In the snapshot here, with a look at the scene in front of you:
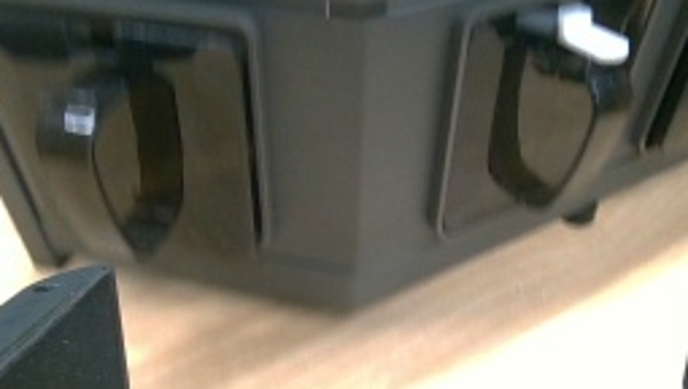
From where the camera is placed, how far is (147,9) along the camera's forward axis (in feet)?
0.452

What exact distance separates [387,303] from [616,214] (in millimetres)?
115

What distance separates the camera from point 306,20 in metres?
0.132

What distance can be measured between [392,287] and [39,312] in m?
0.135

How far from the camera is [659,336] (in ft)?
0.649

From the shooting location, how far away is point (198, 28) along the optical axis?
0.137 m

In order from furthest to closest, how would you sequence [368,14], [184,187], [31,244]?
[31,244] → [184,187] → [368,14]

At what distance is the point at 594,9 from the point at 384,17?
7.6 cm

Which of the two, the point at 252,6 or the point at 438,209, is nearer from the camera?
the point at 252,6

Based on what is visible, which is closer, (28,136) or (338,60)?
(338,60)

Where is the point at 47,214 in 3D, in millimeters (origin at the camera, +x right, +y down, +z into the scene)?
(-102, 7, 200)

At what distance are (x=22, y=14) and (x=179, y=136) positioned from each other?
47 mm

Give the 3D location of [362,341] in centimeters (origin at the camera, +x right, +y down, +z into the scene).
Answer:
(0.6, 5.0, 19.3)

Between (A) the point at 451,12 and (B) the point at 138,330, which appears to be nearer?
(A) the point at 451,12

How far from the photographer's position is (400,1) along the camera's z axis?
0.432 ft

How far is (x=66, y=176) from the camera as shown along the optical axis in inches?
5.46

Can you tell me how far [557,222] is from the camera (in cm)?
24.5

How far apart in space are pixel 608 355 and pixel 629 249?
59mm

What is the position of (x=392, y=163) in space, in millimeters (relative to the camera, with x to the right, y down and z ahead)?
(13, -8, 159)

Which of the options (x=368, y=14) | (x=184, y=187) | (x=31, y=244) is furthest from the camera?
(x=31, y=244)

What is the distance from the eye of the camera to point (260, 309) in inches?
7.97

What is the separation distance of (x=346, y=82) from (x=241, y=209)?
49mm

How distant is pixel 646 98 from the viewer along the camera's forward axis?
0.711 ft
